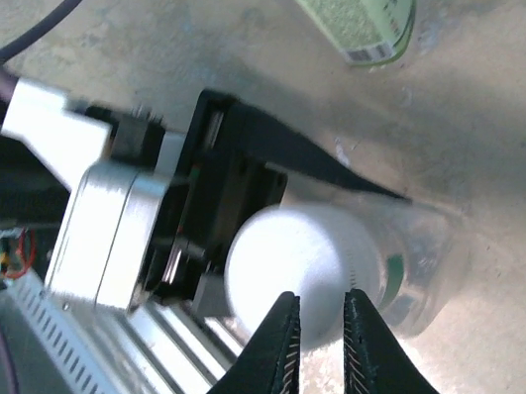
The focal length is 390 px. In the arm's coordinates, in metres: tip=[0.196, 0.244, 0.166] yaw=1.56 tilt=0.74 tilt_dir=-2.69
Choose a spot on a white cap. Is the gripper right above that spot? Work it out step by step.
White cap: pixel (296, 260)
Where the gripper would land: (322, 310)
Error right in the picture: about -0.007 m
Error up in the picture: about 0.012 m
Picture right, in the arm's axes = (cos(yaw), sin(yaw)) = (cos(1.56), sin(1.56)) = (0.011, 1.000)
Picture up, in the arm's axes = (-sin(yaw), cos(yaw)) = (-1.000, 0.011)
Move = error right * picture right + error up * picture up = -0.007 * (0.011, 1.000) + 0.012 * (-1.000, 0.011) = (-0.012, -0.007) m
New position = tip + move = (0.196, 0.244) + (-0.012, -0.007) = (0.184, 0.237) m
Length of the move = sqrt((-0.012)^2 + (-0.007)^2) = 0.014 m
Lined up (within 0.02 m)? 0.014 < 0.02, so yes
